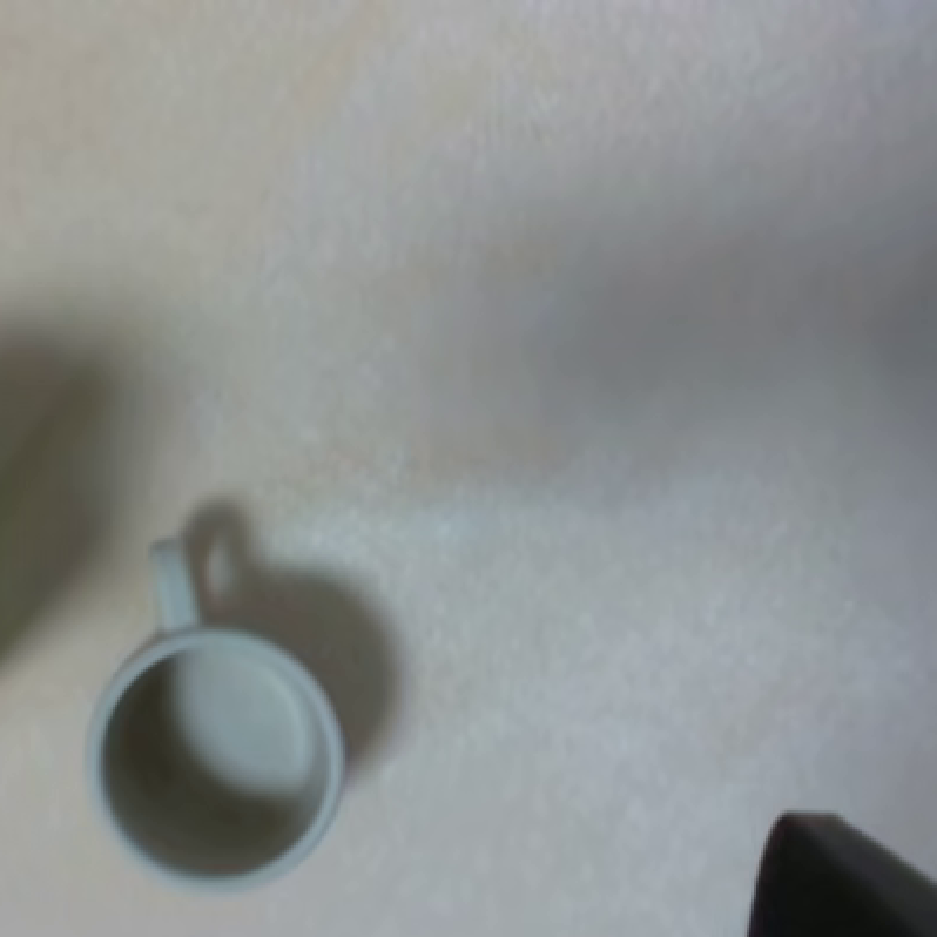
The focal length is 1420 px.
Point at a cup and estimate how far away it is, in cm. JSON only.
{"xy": [217, 740], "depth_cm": 33.3}
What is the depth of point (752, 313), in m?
0.34
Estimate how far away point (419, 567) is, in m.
0.34
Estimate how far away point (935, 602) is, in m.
0.34
